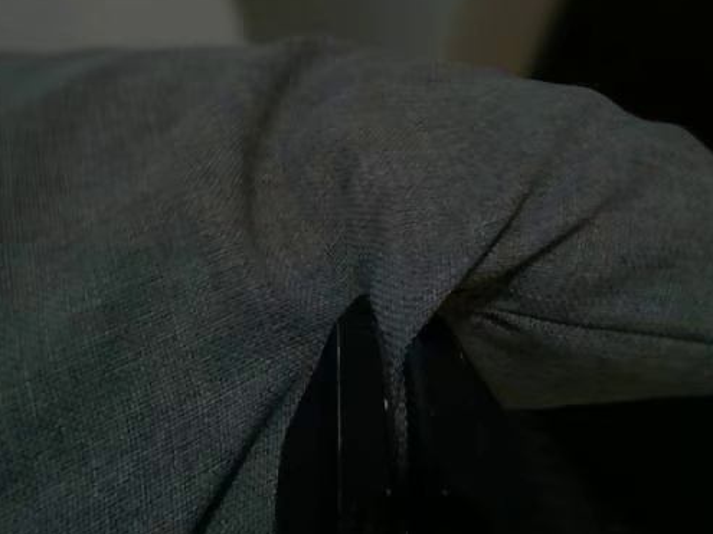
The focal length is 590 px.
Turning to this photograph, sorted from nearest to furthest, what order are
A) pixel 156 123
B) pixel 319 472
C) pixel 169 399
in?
pixel 319 472 → pixel 169 399 → pixel 156 123

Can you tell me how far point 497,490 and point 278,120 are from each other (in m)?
0.09

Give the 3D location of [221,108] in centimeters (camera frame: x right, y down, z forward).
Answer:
(-3.0, -3.5, 12.5)

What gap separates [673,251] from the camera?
10.6 cm

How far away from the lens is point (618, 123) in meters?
0.12

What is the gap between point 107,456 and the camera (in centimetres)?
9.2

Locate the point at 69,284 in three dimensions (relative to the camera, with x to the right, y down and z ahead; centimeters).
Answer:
(-5.2, 0.3, 10.3)

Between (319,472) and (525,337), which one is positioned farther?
(525,337)

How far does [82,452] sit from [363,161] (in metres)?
0.07

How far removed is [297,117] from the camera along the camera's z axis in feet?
0.42

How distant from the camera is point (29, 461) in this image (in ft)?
0.29

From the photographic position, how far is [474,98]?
0.12 metres

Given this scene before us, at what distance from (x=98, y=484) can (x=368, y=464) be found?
0.154 feet

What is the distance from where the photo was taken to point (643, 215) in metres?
0.11

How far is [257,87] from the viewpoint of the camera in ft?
0.42

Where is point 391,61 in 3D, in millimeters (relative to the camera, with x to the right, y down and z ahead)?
(9, -52, 143)

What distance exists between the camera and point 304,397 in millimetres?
81

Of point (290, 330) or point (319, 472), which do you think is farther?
point (290, 330)

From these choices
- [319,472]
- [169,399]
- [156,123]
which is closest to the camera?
[319,472]

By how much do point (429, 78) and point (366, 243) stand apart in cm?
5.3

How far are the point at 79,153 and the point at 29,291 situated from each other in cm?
3.7

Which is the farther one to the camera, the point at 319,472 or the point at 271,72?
the point at 271,72
